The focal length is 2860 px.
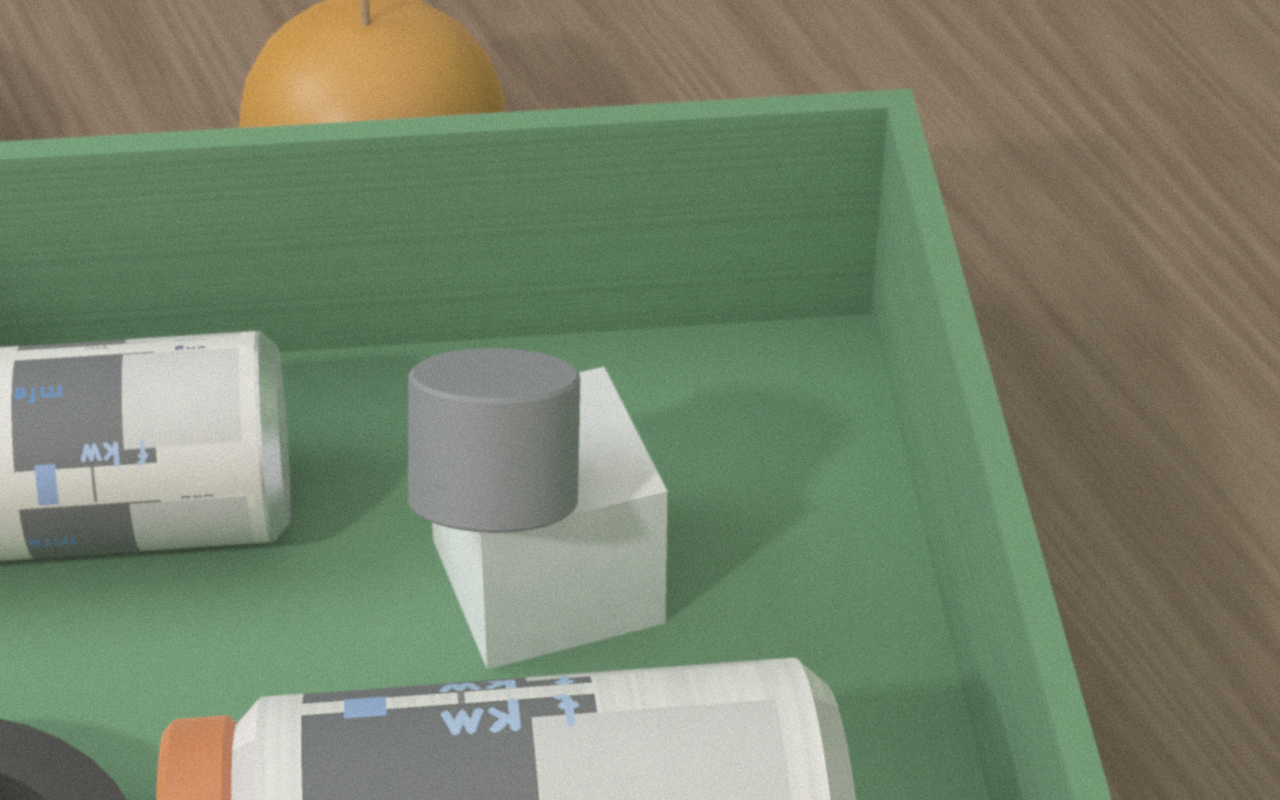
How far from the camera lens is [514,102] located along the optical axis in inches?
34.33

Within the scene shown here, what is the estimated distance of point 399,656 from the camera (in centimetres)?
70.3

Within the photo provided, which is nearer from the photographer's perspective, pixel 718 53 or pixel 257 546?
pixel 257 546

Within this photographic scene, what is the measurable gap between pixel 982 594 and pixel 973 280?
170 mm

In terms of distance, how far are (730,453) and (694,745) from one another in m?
0.19

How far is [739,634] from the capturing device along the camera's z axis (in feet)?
2.33

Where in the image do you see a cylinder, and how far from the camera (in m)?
[494, 440], 0.640 m

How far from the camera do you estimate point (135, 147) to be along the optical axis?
0.73 metres

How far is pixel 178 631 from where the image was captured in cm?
70.9

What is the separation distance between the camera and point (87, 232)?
749 mm

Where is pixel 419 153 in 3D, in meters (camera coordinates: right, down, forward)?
(-0.057, -0.064, 0.742)

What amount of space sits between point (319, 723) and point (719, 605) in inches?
6.31

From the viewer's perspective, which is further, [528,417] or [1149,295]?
[1149,295]

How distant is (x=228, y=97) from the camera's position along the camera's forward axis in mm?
873

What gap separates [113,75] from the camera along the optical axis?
88.1cm

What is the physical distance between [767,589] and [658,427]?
6.5cm

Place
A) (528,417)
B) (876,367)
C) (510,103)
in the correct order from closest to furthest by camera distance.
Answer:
(528,417)
(876,367)
(510,103)

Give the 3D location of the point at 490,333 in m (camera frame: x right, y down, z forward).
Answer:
(-0.041, -0.018, 0.787)
